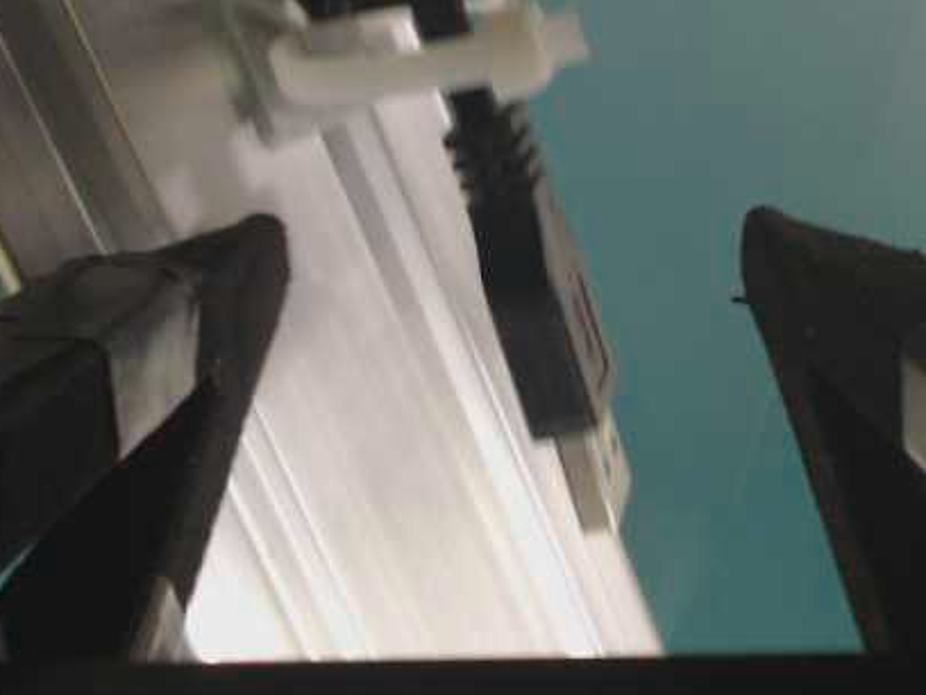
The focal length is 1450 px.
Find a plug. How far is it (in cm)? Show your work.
Location: (548, 325)
Endpoints: (476, 94), (582, 435)
Span in pixels = √((582 − 476)² + (435 − 94)²) = 357 px
Real span ≈ 3.7 cm
Distance from the camera = focal length × real span ÷ span in pixels = 1450 × 3.7 ÷ 357 = 15.0 cm
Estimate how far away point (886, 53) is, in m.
0.279
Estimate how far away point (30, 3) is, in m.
0.155
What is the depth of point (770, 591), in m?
0.258
